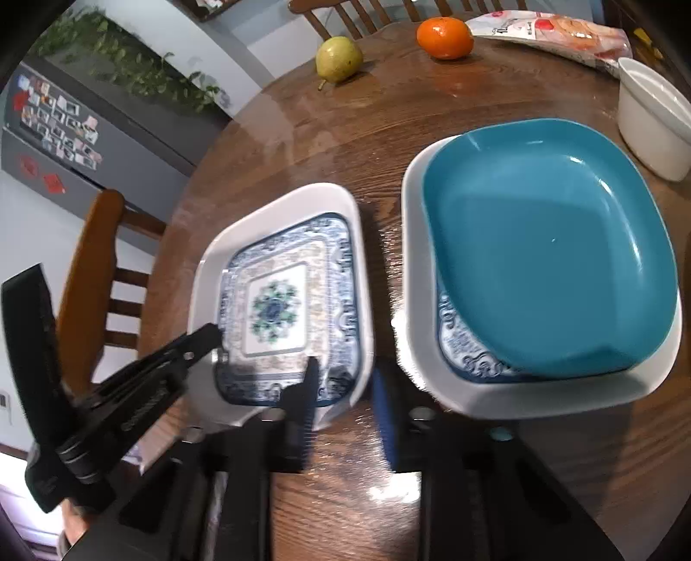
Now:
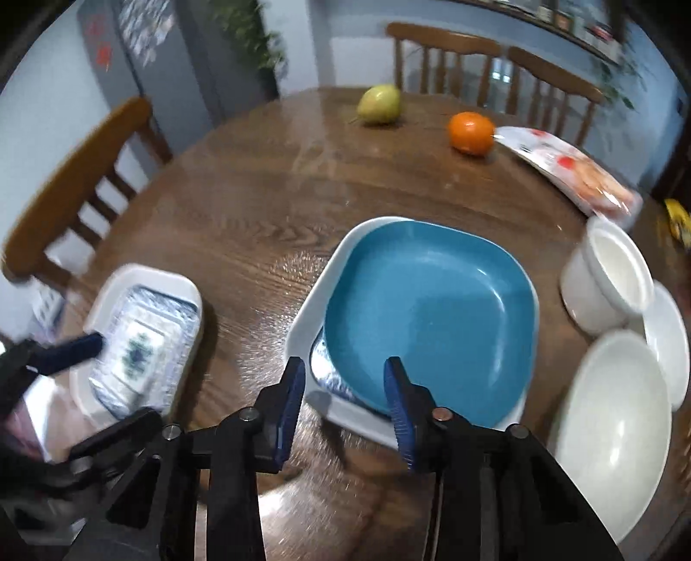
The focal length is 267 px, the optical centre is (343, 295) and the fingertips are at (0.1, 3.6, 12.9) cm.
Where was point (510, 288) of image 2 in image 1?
[601, 161]
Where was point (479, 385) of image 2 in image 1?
[629, 287]
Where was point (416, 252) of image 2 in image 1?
[490, 164]
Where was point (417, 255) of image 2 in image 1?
[493, 167]
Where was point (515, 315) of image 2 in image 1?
[620, 188]
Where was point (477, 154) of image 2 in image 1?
[461, 55]
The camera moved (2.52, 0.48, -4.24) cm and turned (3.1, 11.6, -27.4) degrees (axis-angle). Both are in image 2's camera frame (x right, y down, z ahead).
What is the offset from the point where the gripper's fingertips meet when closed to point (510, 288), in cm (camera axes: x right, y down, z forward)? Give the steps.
Same point in image 1: (601, 161)
Lens distortion: too large to triangulate
Depth by eye ≈ 15.3 cm
Right of the camera ≈ 11.2 cm
Down from the camera ≈ -0.5 cm
From the fingertips = (right, down, depth) − fingertips = (11.2, -0.5, 15.3) − (0.1, 3.6, 12.9) = (11.1, -4.1, 2.4) cm
Is that point where the fingertips would close? no
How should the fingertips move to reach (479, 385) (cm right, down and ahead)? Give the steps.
Same point in image 1: (629, 287)
Lens distortion: too large to triangulate
Depth by eye ≈ 13.8 cm
Right of the camera ≈ 8.1 cm
Down from the camera ≈ 5.4 cm
From the fingertips = (right, down, depth) − fingertips = (8.1, 5.4, 13.8) − (0.1, 3.6, 12.9) = (8.0, 1.8, 0.9) cm
Is that point where the fingertips would close? no
